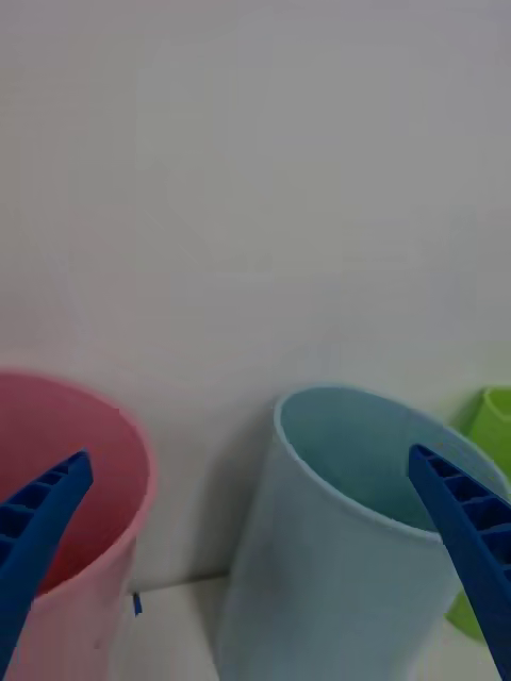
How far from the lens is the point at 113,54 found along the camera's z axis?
0.716 ft

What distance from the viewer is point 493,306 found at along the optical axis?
0.410m

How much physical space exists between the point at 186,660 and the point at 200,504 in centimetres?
12.1

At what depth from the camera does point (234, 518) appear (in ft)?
1.299

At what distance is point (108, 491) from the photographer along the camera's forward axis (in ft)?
0.837

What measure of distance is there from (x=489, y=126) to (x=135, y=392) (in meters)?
0.339

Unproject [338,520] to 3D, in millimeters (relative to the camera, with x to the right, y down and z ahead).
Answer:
(46, 98, 230)

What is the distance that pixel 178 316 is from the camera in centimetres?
28.9

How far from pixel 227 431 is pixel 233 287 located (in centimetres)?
12.4

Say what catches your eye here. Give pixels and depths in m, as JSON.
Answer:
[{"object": "light blue bin", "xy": [351, 532], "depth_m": 0.227}, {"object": "green bin", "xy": [488, 426], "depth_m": 0.410}, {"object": "pink bin", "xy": [115, 479], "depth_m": 0.247}]

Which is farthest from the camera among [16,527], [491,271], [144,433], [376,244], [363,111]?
[491,271]

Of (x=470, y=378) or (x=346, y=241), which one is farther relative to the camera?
(x=470, y=378)

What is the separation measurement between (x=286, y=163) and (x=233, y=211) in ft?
0.156

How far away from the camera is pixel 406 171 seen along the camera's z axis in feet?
1.024

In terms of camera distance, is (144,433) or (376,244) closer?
(144,433)

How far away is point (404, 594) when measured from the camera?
237 mm

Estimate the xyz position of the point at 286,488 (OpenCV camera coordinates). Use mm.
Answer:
(20, 90, 258)

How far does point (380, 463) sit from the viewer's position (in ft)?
1.202
